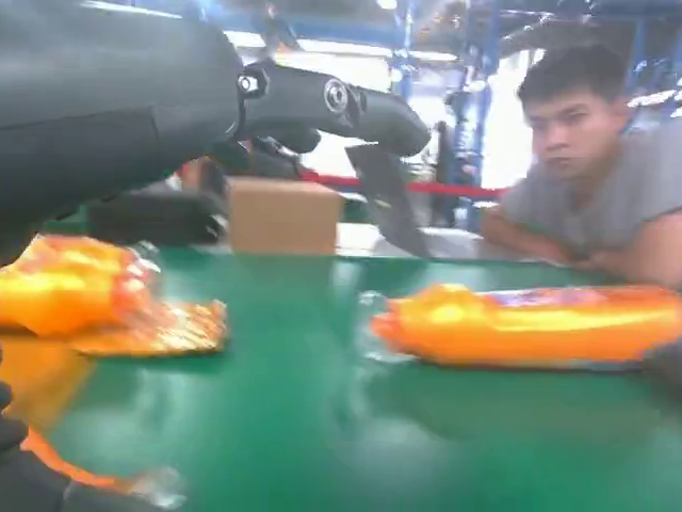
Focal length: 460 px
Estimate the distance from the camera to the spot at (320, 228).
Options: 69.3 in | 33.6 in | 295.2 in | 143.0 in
33.6 in
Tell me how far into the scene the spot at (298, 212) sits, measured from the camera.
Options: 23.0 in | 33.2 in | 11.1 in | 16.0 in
33.2 in
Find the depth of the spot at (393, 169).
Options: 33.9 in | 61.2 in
33.9 in
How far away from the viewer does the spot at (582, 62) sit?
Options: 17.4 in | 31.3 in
31.3 in
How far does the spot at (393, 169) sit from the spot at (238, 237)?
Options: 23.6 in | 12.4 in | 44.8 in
12.4 in
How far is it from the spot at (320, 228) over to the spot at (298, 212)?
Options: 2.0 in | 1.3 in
2.0 in
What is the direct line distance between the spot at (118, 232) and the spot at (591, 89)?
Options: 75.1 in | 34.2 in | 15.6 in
34.2 in
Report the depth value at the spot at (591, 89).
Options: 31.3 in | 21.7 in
31.3 in
